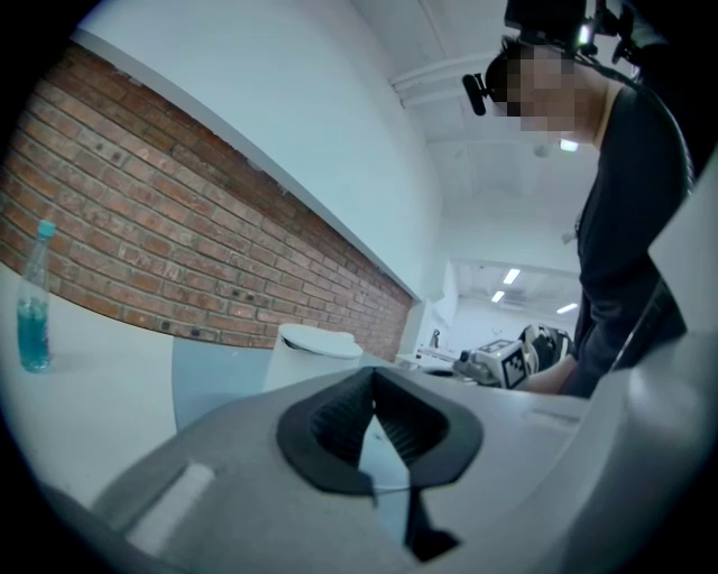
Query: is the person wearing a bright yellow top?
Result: No, their top is dark.
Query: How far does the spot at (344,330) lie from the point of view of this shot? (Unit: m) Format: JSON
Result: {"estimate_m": 1.10}
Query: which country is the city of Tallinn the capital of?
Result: Tallinn is the capital of Estonia.
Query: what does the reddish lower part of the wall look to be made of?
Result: brick
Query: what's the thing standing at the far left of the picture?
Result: a clear bottle with teal liquid
